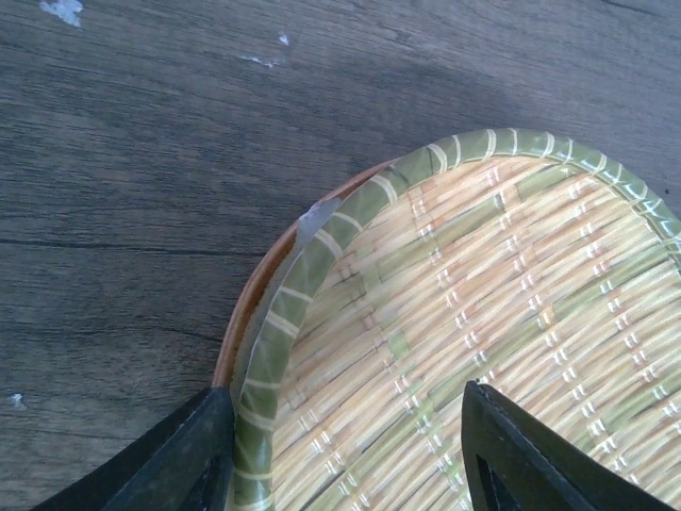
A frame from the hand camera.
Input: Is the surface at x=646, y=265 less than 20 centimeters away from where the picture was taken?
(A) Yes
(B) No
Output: A
